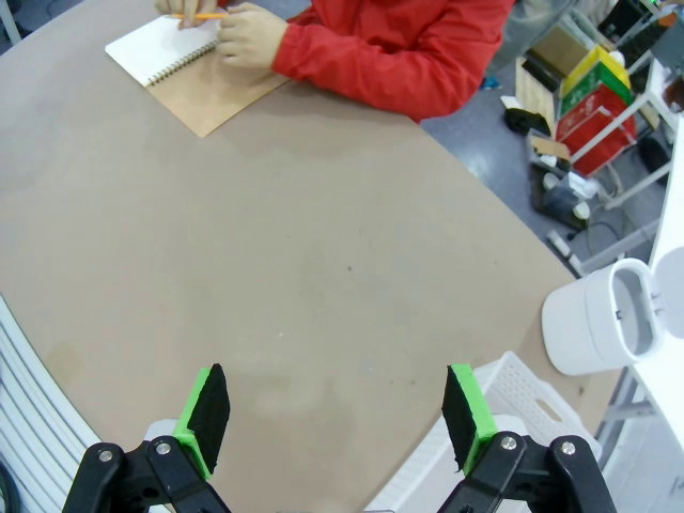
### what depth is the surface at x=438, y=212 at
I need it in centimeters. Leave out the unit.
51.5

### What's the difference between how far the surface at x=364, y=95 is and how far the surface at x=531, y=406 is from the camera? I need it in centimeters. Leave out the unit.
9.5

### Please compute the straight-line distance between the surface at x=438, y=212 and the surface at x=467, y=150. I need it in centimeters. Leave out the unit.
140.9

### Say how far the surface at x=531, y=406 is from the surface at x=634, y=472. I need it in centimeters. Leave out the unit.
143.5

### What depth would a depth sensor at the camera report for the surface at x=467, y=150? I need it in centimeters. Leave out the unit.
175.1

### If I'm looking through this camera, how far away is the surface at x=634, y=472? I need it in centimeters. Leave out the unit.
113.6

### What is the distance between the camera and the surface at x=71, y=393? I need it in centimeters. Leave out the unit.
33.6

